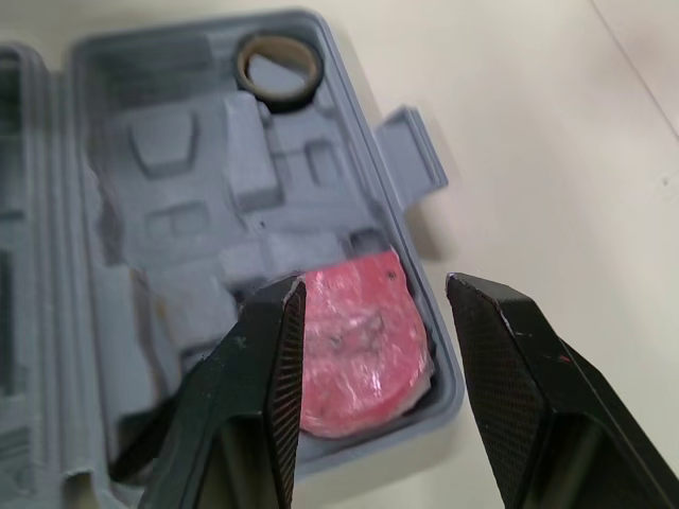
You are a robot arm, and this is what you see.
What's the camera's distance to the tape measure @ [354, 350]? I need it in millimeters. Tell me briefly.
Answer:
From where the picture was taken, the tape measure @ [354, 350] is about 143 mm away.
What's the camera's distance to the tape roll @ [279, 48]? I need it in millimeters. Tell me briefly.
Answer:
From where the picture was taken, the tape roll @ [279, 48] is about 202 mm away.
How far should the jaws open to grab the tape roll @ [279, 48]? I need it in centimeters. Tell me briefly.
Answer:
In reality, the tape roll @ [279, 48] is 3.9 cm wide.
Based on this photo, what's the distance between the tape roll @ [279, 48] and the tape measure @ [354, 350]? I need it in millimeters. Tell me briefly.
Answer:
As the crow flies, the tape roll @ [279, 48] to the tape measure @ [354, 350] is 150 mm.
